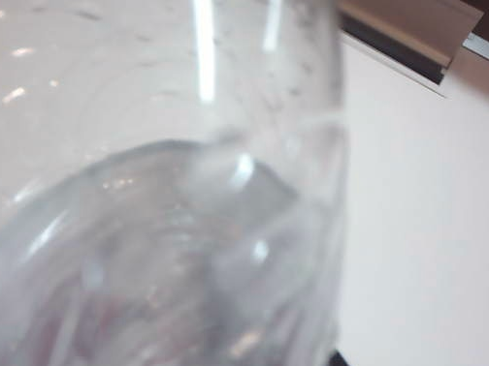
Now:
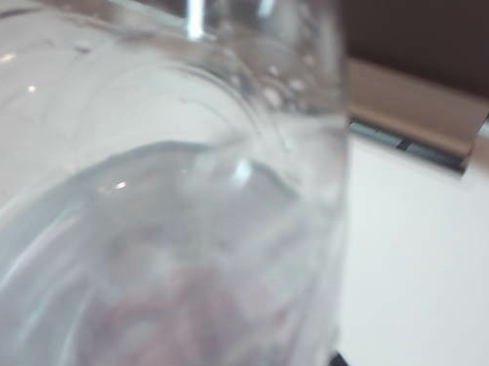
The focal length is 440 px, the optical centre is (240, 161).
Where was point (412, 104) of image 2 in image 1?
[400, 4]
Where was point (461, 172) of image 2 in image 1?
[438, 80]
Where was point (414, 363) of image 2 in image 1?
[367, 251]
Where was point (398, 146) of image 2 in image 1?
[378, 46]
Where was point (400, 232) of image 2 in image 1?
[369, 129]
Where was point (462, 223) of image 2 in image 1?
[432, 128]
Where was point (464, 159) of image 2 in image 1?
[442, 68]
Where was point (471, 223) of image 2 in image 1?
[440, 129]
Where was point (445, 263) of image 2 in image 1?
[410, 163]
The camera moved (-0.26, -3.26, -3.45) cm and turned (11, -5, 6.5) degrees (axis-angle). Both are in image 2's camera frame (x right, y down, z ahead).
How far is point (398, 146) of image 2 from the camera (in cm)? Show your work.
Same point in image 1: (378, 46)
Lens distortion: small
Corrected for the turn = (378, 46) rotated by (-11, 5, -6.5) degrees = (407, 114)
Parallax in y = 114 - 146 = -32 px
Pixels from centre = 114 - 161 = -47 px
Depth = (focal length × move down - pixels from centre × move ahead) / parallax = (440 × (-3.26) - (-47) × (-3.45)) / (-32) = (-1434.4 - 162.15) / (-32) = -1596.55 / (-32) = 49.9 cm
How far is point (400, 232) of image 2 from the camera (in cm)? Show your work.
Same point in image 1: (369, 129)
Lens distortion: small
Corrected for the turn = (369, 129) rotated by (-11, 5, -6.5) degrees = (412, 197)
Parallax in y = 197 - 232 = -35 px
Pixels from centre = 197 - 161 = 36 px
Depth = (focal length × move down - pixels from centre × move ahead) / parallax = (440 × (-3.26) - 36 × (-3.45)) / (-35) = (-1434.4 - (-124.2)) / (-35) = -1310.2 / (-35) = 37.4 cm
